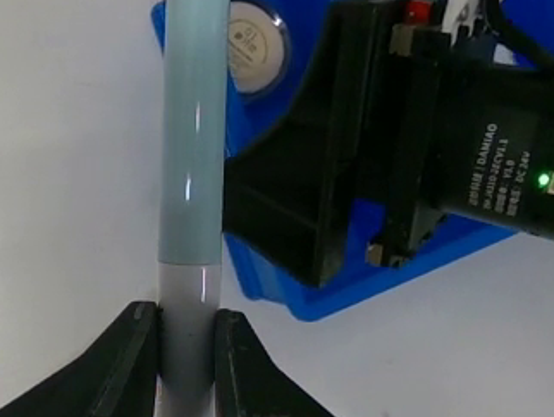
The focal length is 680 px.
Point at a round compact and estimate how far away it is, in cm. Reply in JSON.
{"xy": [257, 31], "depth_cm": 39.6}
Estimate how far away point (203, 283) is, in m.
0.139
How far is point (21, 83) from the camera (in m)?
0.383
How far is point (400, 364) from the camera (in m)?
0.454
